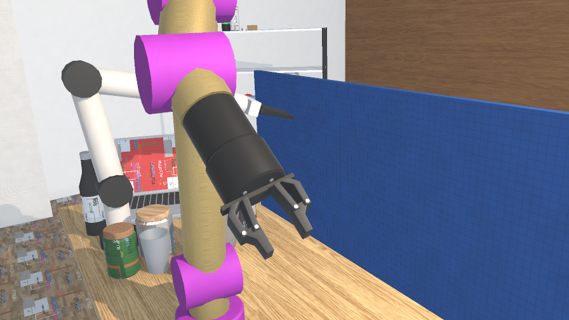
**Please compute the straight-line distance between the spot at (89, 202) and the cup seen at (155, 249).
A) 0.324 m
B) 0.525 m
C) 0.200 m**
A

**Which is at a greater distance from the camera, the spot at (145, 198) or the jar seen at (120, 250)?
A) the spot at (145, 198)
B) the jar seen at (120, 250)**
A

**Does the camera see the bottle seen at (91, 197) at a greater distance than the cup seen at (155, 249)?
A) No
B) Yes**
B

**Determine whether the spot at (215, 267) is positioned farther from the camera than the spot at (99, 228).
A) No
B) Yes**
A

